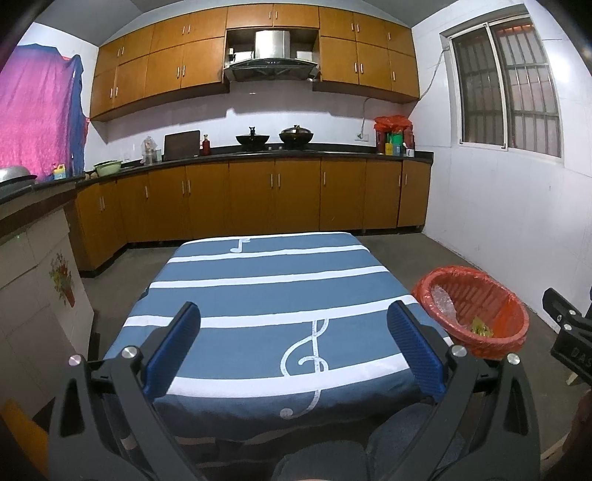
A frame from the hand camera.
<question>Estimate depth: pixel 154,348.
(A) 0.07 m
(B) 0.11 m
(C) 0.04 m</question>
<answer>A</answer>
<question>Depth to pixel 279,191, please.
(A) 2.89 m
(B) 1.84 m</question>
<answer>B</answer>
<question>Distance of pixel 132,294 relative to pixel 154,348?
(A) 1.54 m
(B) 3.00 m
(C) 5.85 m
(D) 0.79 m</question>
<answer>A</answer>
<question>What's the camera's distance to pixel 427,109?
(A) 2.79 m
(B) 4.41 m
(C) 1.76 m
(D) 6.99 m</question>
<answer>C</answer>
<question>What's the camera depth reading for pixel 337,178?
(A) 1.86 m
(B) 3.25 m</question>
<answer>A</answer>
<question>Need depth of pixel 132,294 from the camera.
(A) 0.57 m
(B) 1.19 m</question>
<answer>B</answer>
<question>How far is pixel 252,140 from where the picture was taken?
(A) 1.83 m
(B) 0.85 m
(C) 8.56 m
(D) 3.96 m</question>
<answer>A</answer>
<question>How far is pixel 325,48 away from pixel 252,140?
(A) 1.18 m
(B) 2.11 m</question>
<answer>A</answer>
